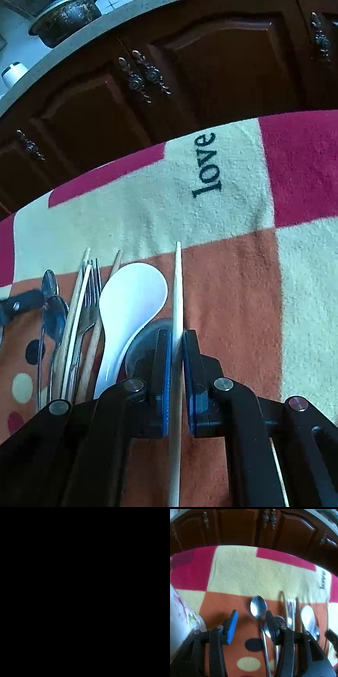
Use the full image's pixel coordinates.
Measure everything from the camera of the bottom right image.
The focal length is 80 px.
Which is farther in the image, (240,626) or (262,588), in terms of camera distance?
(262,588)

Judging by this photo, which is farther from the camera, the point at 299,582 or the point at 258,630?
the point at 299,582

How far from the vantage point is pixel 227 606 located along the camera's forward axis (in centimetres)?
14.5

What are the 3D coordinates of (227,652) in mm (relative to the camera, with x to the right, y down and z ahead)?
(-44, 103, 105)

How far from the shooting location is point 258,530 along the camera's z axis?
15.60 inches

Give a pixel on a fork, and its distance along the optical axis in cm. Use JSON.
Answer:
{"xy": [291, 611], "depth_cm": 14.8}

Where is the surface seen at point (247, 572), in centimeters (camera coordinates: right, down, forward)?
(-1.3, -4.1, 15.6)

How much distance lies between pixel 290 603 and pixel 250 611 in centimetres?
8.4

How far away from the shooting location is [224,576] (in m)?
0.154

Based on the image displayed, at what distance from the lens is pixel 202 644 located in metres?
0.055

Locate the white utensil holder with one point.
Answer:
(175, 619)

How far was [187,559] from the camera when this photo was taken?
0.481ft

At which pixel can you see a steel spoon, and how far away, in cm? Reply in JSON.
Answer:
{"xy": [258, 607], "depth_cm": 14.3}

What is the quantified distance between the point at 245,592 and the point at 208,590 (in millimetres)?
80

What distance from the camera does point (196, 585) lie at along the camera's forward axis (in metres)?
0.151

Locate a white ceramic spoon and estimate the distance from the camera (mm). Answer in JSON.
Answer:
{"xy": [308, 619], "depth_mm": 136}

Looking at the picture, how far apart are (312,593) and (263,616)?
139 millimetres

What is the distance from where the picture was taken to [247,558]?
152mm

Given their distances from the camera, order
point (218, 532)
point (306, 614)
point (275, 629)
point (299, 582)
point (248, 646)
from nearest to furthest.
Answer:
point (275, 629) < point (248, 646) < point (306, 614) < point (299, 582) < point (218, 532)

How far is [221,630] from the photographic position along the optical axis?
0.072m

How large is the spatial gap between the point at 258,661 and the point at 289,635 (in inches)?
3.58
